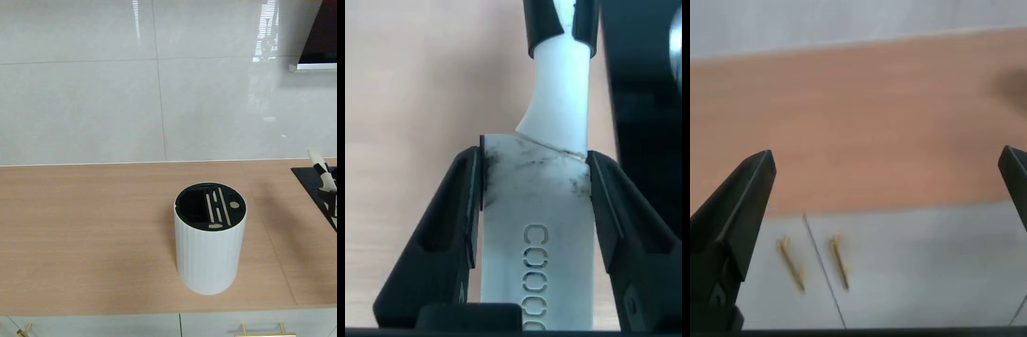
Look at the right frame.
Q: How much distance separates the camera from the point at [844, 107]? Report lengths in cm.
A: Around 59.4 centimetres.
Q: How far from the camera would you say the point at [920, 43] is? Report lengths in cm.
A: Around 82.7 centimetres.
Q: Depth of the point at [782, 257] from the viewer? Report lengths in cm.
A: Around 47.7 centimetres.
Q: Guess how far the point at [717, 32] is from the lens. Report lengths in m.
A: Around 0.841 metres.
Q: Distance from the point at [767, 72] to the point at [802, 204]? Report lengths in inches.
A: Around 18.8 inches.
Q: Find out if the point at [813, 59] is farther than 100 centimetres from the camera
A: No.
